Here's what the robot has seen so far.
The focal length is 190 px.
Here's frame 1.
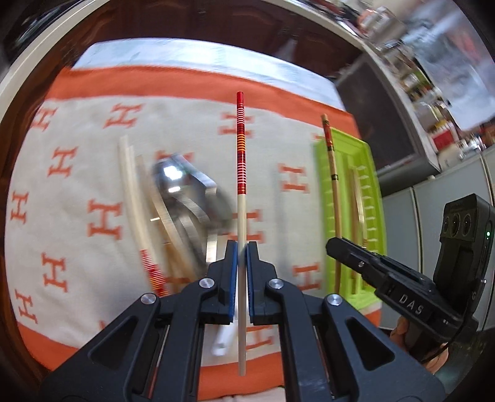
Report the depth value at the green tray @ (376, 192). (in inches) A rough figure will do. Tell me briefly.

Looks like 11 inches.

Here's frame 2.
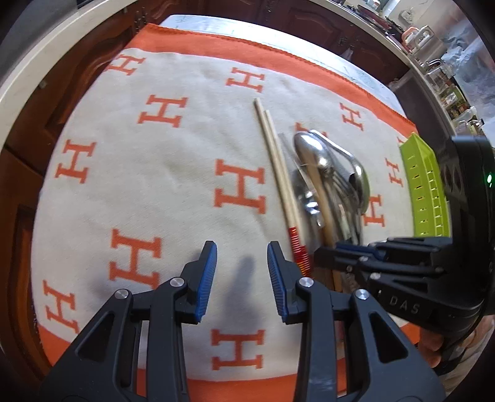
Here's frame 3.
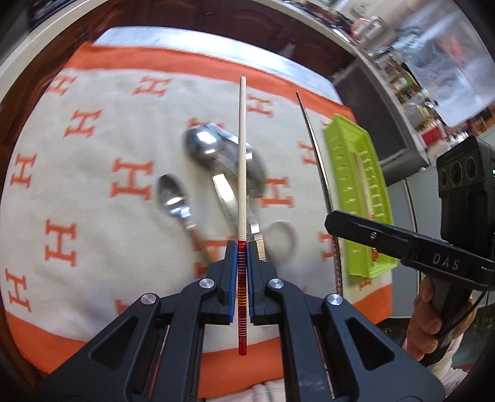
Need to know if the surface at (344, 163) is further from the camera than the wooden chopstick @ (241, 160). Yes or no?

yes

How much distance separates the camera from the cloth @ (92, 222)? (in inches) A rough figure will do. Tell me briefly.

Depth: 6 inches.

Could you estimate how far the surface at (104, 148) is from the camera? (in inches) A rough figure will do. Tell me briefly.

About 7 inches.

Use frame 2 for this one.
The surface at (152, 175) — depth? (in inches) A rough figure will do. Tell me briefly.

Estimated at 6 inches.

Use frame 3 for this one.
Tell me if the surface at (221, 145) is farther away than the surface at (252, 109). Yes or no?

no

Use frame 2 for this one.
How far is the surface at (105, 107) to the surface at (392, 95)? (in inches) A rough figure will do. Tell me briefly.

Approximately 26 inches.

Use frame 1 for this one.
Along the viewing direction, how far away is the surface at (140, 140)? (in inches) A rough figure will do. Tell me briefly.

Around 8 inches.

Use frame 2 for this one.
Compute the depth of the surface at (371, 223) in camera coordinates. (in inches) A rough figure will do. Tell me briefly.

7 inches, roughly.

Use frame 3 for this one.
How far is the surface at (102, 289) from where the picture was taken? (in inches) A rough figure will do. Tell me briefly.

5 inches from the camera.

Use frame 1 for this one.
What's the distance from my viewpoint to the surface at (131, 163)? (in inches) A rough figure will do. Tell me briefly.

Around 8 inches.

